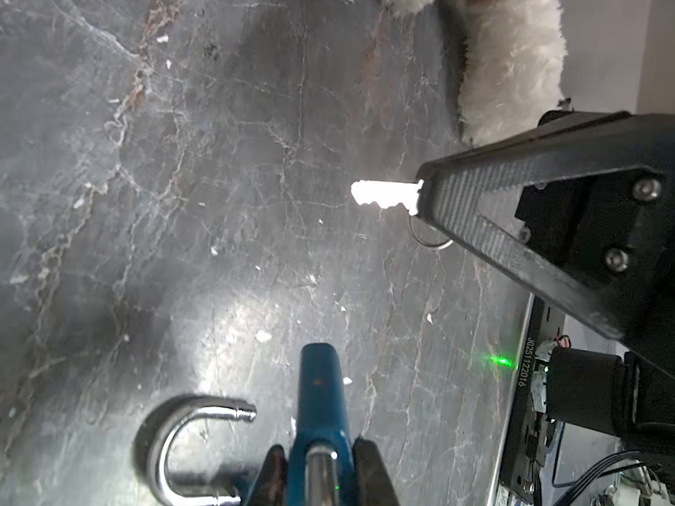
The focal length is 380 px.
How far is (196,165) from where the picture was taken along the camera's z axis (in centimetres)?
13.1

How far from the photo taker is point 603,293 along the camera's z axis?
4.88 inches

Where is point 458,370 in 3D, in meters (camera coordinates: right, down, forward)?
(0.084, 0.076, 0.271)

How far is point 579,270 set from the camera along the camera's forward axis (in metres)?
0.13

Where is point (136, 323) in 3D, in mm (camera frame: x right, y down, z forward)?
(-63, 20, 117)

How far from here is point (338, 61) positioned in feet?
0.60

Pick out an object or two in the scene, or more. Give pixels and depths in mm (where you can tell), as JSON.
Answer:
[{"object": "blue padlock", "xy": [319, 393], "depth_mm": 88}, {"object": "small silver key", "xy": [387, 197]}]

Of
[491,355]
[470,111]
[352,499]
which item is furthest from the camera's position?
[491,355]

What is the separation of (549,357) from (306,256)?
29.2 centimetres

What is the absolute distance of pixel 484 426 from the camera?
30.5cm

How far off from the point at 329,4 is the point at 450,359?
0.21m

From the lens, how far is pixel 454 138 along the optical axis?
0.879ft

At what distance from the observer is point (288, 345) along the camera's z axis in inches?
6.33

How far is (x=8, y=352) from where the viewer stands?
0.310ft

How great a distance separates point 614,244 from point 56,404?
6.67 inches

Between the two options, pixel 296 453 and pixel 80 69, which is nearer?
pixel 296 453

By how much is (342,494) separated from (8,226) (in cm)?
10.0

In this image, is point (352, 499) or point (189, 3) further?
point (189, 3)
